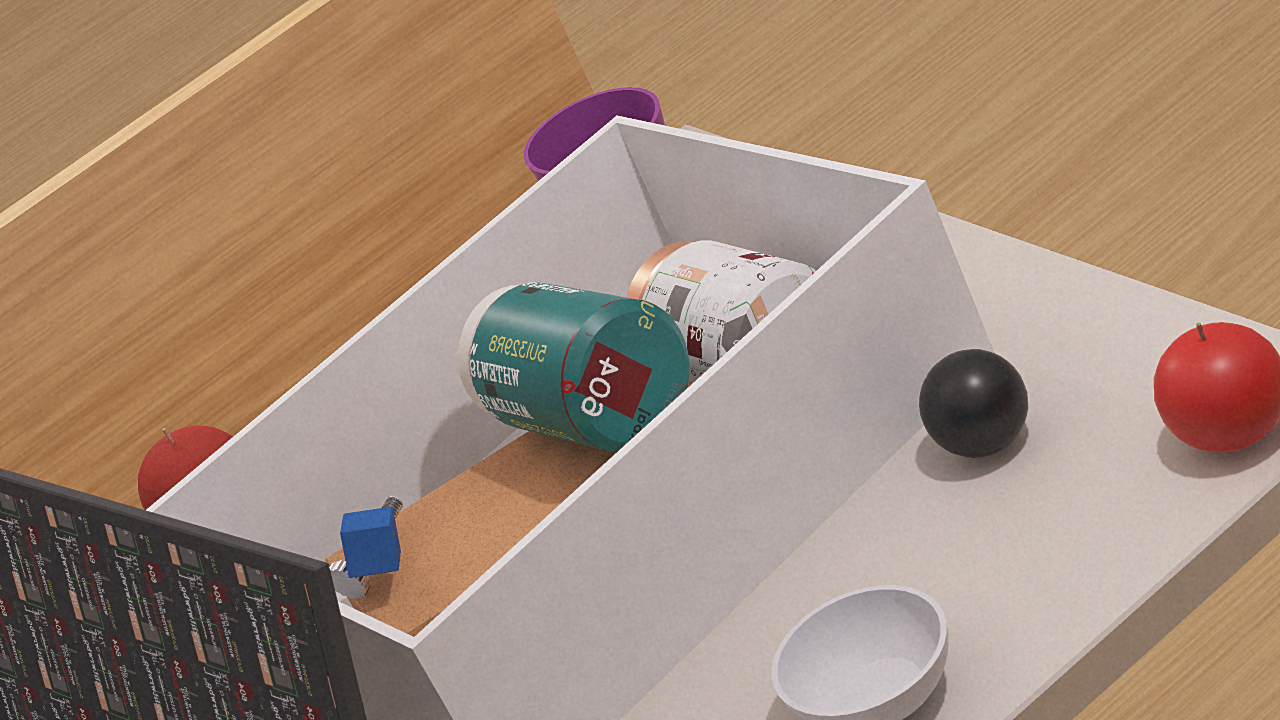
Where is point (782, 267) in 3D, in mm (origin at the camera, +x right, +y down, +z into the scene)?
(78, -51, 1541)

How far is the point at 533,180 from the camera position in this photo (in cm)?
201.1

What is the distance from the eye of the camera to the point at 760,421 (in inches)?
56.79

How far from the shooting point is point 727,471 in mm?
1435

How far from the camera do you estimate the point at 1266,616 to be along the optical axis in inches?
92.20

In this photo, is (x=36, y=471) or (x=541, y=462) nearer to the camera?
(x=541, y=462)

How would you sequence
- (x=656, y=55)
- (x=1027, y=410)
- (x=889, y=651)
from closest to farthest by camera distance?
(x=889, y=651)
(x=1027, y=410)
(x=656, y=55)

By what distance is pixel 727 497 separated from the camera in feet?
4.72

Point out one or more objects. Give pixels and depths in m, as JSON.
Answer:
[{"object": "cube", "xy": [370, 542], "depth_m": 1.474}, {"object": "ball", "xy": [973, 403], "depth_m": 1.442}]

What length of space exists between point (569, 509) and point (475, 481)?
0.638 feet

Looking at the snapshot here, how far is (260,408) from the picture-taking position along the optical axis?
76.19 inches

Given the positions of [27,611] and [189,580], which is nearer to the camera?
[189,580]

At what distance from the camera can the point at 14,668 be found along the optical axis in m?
1.48

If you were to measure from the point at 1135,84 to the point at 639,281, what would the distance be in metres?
1.62

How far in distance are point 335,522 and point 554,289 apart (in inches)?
7.71

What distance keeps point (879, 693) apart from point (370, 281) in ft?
2.32

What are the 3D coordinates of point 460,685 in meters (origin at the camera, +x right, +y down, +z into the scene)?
(-0.086, 0.156, 1.351)

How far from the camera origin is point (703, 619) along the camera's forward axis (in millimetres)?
1445
